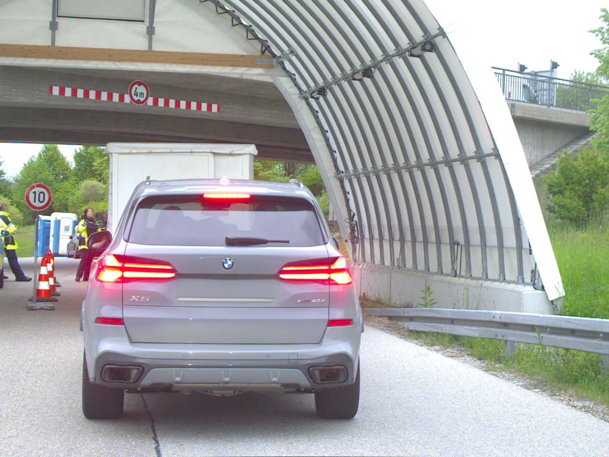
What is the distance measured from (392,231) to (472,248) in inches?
170

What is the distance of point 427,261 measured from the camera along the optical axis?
74.4 ft

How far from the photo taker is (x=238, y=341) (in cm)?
854

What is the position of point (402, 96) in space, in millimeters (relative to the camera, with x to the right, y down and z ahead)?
(1611, -2154, 21476)

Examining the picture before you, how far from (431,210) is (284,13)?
5015 mm

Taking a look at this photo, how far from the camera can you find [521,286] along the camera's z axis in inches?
695

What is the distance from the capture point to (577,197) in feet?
119

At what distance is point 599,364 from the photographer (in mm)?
11979

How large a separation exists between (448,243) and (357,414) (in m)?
12.3

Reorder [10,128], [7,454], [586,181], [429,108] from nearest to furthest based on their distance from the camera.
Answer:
[7,454]
[429,108]
[586,181]
[10,128]

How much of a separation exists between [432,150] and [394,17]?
2.61 m

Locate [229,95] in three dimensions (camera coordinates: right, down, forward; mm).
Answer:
(-2363, -4141, 41017)

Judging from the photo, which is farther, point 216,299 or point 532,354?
point 532,354

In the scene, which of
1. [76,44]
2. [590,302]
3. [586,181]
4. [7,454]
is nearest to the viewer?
[7,454]

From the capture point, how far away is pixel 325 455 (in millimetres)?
8270

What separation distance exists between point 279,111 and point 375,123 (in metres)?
19.0

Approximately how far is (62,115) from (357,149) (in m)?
19.8

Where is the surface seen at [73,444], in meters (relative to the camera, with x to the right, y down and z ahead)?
(-1.49, 1.39, 8.43)

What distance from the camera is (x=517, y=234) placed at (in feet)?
60.3

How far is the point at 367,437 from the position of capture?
8912 mm

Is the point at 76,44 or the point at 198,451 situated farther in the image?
the point at 76,44

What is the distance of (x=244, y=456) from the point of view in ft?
26.8

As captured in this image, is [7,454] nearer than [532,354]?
Yes
